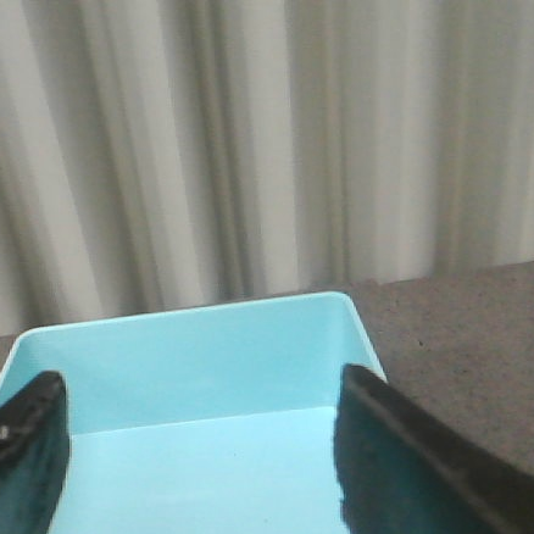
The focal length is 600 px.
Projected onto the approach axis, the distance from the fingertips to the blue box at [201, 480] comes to 9.8 in.
